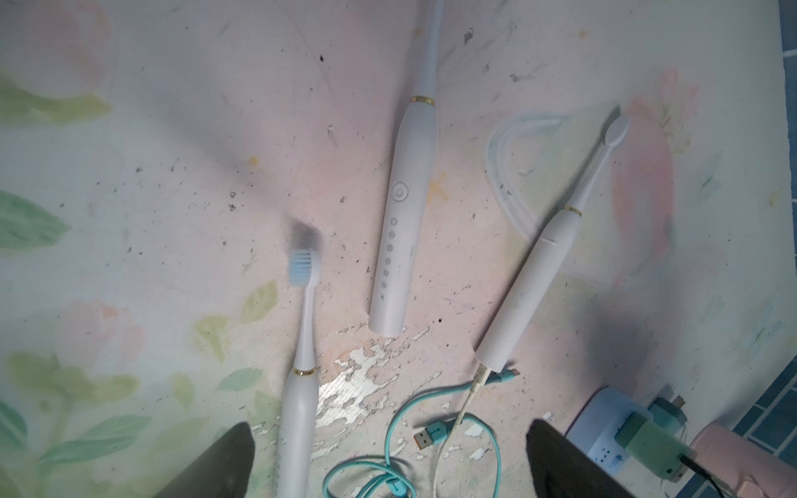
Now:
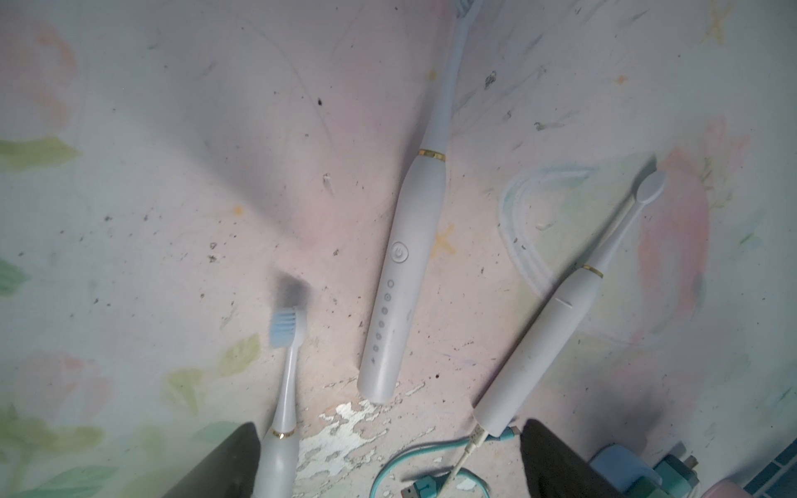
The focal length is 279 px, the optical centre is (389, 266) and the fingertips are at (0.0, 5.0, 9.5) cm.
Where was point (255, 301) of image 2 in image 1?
[272, 248]
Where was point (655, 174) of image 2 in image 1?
[619, 119]
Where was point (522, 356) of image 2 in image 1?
[515, 294]
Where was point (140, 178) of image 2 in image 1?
[166, 131]
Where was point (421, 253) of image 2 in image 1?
[420, 191]
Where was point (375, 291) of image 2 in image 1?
[380, 235]
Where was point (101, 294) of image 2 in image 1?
[133, 243]
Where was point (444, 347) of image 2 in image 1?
[445, 292]
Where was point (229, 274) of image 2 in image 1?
[248, 222]
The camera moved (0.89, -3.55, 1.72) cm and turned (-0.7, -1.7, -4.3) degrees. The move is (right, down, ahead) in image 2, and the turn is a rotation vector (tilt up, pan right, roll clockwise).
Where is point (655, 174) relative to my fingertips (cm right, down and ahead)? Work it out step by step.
Same point in image 1: (619, 119)
Lens distortion: small, but non-square pixels can throw off triangulation
Estimated depth ≈ 19.2 cm
Right of the camera ≈ 18.3 cm
Down from the camera ≈ -5.9 cm
Offset = (right, down, depth) - fingertips = (18.3, -5.9, 19.2) - (0.0, 5.0, 9.5) = (18.3, -10.9, 9.7) cm
Between the fingers? no
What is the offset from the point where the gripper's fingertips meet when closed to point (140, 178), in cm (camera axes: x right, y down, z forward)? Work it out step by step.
Same point in image 1: (166, 131)
Lens distortion: small
Without the rotation = (166, 131) rotated by (0.7, 1.7, 4.3) degrees = (188, 114)
Shift in y = 114 - 178 = -64 px
Pixels from centre = 114 - 266 = -152 px
Depth = (focal length * move down - pixels from centre * move ahead) / shift = (279 * (-3.55) - (-152) * 1.72) / (-64) = (-990.45 - (-261.44)) / (-64) = -729.01 / (-64) = 11.4 cm
Right of the camera ≈ -10.2 cm
Down from the camera ≈ -3.4 cm
Offset = (right, down, depth) - fingertips = (-10.2, -3.4, 11.4) - (0.0, 5.0, 9.5) = (-10.2, -8.4, 1.9) cm
Between the fingers? no
